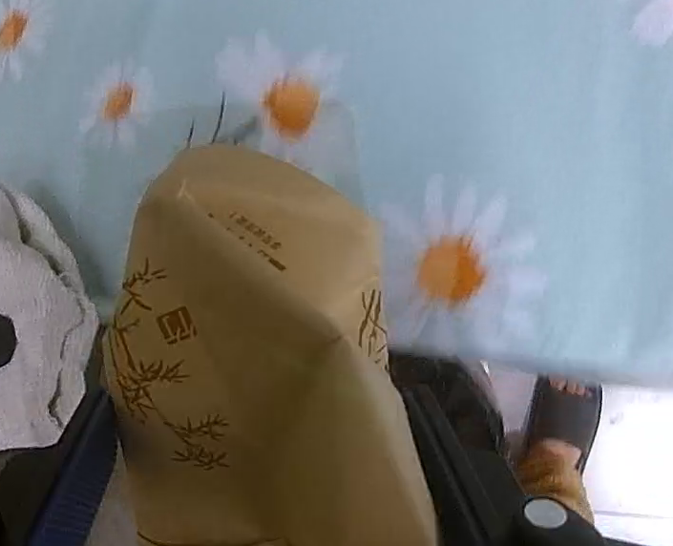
1. If I'm looking through this camera, how far away is the brown paper bag at pixel x=260, y=350? Tell me briefly.
Looks like 90 millimetres.
2. Is the spot at x=141, y=245 or is the spot at x=531, y=514 the farther one from the camera? Answer in a sentence.
It's the spot at x=141, y=245.
3. depth check: the spot at x=339, y=462 beyond the spot at x=659, y=188? True or false?
False
4. What's the camera's distance to the spot at x=51, y=148? Tell me briefly.
223 millimetres or so.
5. Estimate the camera's range to the spot at x=357, y=145. Answer in a sentence.
The depth is 180 millimetres.
6. Estimate the distance from the camera to the spot at x=454, y=225. Tell me briefly.
Roughly 167 millimetres from the viewpoint.
7. how far between the brown paper bag at pixel x=260, y=350 and the spot at x=141, y=245
Tell me briefly.
Just about 29 millimetres.
